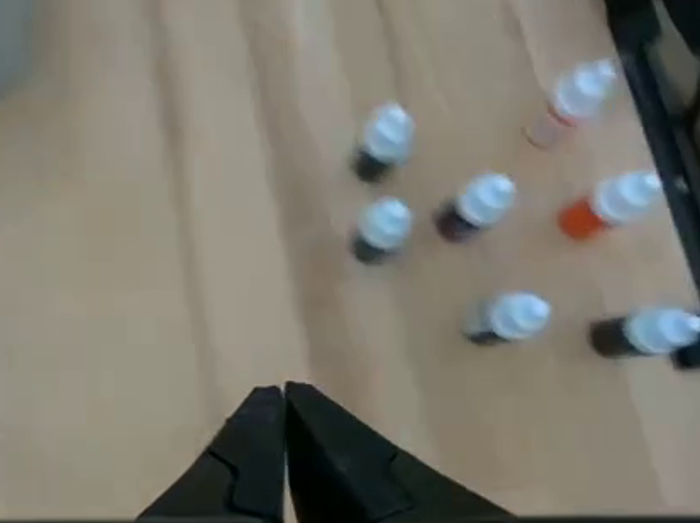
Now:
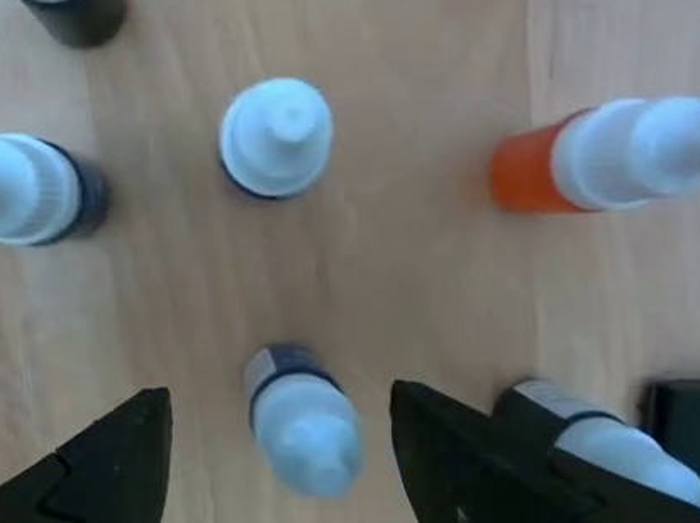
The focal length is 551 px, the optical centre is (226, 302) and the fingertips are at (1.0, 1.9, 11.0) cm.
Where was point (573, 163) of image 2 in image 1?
[601, 200]
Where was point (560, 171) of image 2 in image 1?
[596, 206]
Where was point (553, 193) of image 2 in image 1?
[594, 217]
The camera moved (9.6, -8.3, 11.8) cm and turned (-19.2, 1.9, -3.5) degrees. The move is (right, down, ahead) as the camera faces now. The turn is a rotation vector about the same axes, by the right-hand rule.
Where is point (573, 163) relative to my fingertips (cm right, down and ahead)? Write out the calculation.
Match in image 1: (601, 200)
Lens distortion: small
With the camera's turn undone = (601, 200) rotated by (19.2, -1.9, 3.5) degrees = (630, 20)
Shift in y = 20 - 163 = -143 px
Pixels from centre = 20 - 302 = -282 px
Depth = (focal length * move down - pixels from centre * move ahead) / shift = (551 * (-8.3) - (-282) * 11.8) / (-143) = (-4573.3 - (-3327.6)) / (-143) = -1245.7 / (-143) = 8.7 cm
Right of the camera = (x - centre x) * depth / focal length = (573 - 226) * 8.7 / 551 = 5.5 cm
Down from the camera = (y - centre y) * depth / focal length = (163 - 302) * 8.7 / 551 = -2.2 cm
Offset = (right, down, depth) - fingertips = (5.5, -2.2, 8.7) - (1.0, 1.9, 11.0) = (4.5, -4.1, -2.3) cm
Between the fingers? no
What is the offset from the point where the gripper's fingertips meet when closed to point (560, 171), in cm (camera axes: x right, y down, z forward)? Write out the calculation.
Match in image 1: (596, 206)
Lens distortion: small
With the camera's turn undone = (596, 206) rotated by (19.2, -1.9, 3.5) degrees = (623, 27)
Shift in y = 27 - 171 = -144 px
Pixels from centre = 27 - 302 = -275 px
Depth = (focal length * move down - pixels from centre * move ahead) / shift = (551 * (-8.3) - (-275) * 11.8) / (-144) = (-4573.3 - (-3245)) / (-144) = -1328.3 / (-144) = 9.2 cm
Right of the camera = (x - centre x) * depth / focal length = (560 - 226) * 9.2 / 551 = 5.6 cm
Down from the camera = (y - centre y) * depth / focal length = (171 - 302) * 9.2 / 551 = -2.2 cm
Offset = (right, down, depth) - fingertips = (5.6, -2.2, 9.2) - (1.0, 1.9, 11.0) = (4.6, -4.1, -1.8) cm
Between the fingers? no
